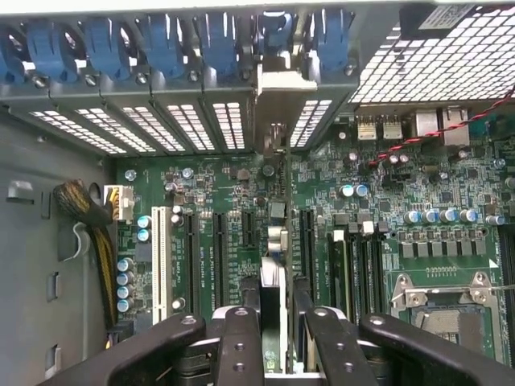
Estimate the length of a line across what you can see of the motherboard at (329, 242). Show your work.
True size ≈ 27.4 cm
Endpoints: (118, 242), (505, 242)
Apparent size = 505 - 118 = 387 px
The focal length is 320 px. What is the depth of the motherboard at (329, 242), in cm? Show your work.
Distance from the camera = focal length * true size / apparent size = 320 * 27.4 / 387 = 22.7 cm
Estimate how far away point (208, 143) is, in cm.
20.0
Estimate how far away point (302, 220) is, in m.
0.22
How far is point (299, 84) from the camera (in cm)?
11.8
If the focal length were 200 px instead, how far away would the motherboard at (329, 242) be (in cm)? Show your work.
Distance from the camera = focal length * true size / apparent size = 200 * 27.4 / 387 = 14.2 cm
